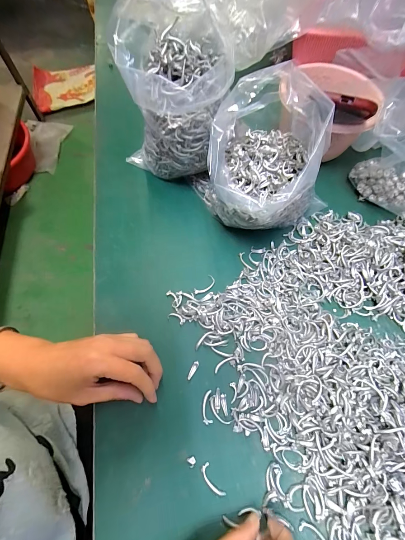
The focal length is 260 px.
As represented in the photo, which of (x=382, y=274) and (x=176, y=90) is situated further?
(x=382, y=274)

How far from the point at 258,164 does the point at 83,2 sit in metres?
1.918

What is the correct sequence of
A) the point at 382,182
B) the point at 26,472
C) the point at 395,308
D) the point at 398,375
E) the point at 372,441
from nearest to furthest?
the point at 26,472 → the point at 372,441 → the point at 398,375 → the point at 395,308 → the point at 382,182

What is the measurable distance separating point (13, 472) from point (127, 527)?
10.4cm

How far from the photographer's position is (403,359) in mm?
294

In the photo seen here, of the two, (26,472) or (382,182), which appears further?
(382,182)

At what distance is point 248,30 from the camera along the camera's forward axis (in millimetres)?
431

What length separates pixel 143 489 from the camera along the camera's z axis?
233 millimetres

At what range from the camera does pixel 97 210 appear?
1.205ft

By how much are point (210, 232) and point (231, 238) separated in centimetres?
3.1

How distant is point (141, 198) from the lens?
0.381 metres

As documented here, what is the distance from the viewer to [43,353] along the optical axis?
247 mm

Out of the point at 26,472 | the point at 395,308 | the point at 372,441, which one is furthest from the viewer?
the point at 395,308

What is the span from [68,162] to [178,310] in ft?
4.120

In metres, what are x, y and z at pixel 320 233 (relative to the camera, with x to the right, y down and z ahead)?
(0.160, -0.050, 0.354)

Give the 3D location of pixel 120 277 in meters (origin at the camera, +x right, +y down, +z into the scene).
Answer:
(-0.104, 0.010, 0.329)

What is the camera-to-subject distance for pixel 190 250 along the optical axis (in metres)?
0.346

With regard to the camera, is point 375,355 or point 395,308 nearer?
point 375,355

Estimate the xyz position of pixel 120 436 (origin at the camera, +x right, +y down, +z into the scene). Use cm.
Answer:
(-7.8, 15.9, 24.8)

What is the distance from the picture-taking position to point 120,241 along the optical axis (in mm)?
351

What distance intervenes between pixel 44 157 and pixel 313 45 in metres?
1.293

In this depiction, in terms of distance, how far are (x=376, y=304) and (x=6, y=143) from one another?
4.978 ft

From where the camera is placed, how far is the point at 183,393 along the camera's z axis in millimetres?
272
